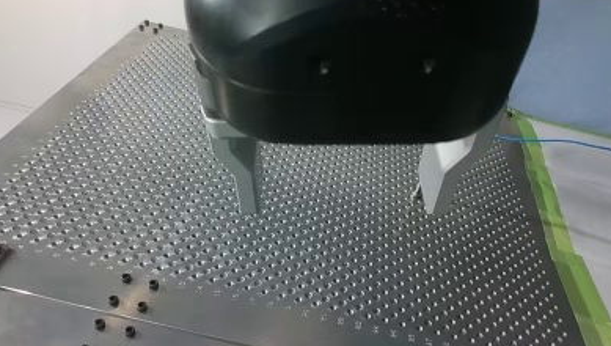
the spot at pixel (193, 143) distance from viewpoint (cm) = 73.2
depth reading for the spot at pixel (36, 13) (cm) = 157.5
the spot at pixel (109, 54) observed depth (cm) = 90.4
